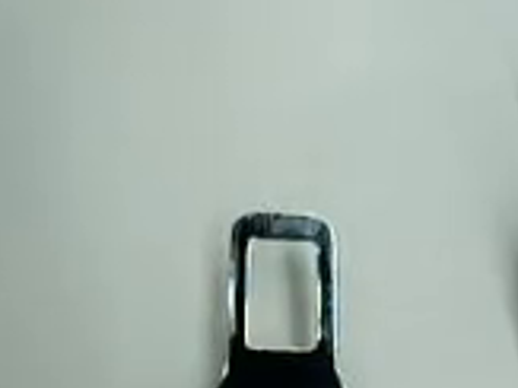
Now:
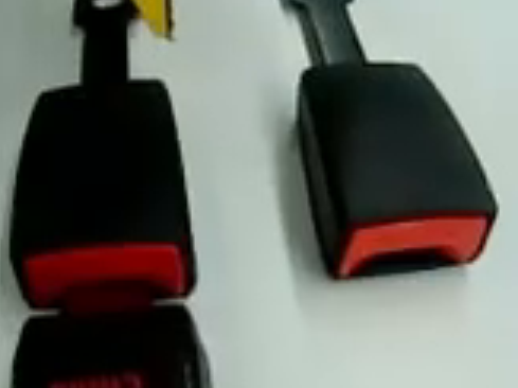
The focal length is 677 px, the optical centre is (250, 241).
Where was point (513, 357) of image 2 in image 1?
out of view
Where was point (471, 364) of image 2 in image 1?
out of view
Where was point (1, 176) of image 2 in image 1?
out of view
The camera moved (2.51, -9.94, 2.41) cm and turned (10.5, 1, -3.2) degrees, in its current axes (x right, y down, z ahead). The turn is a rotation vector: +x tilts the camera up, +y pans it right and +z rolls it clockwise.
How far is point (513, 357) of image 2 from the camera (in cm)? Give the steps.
Match in image 1: out of view, so can't triangulate
Depth ≈ 19.3 cm
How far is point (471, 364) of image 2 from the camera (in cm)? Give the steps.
Match in image 1: out of view, so can't triangulate
Depth ≈ 19.1 cm
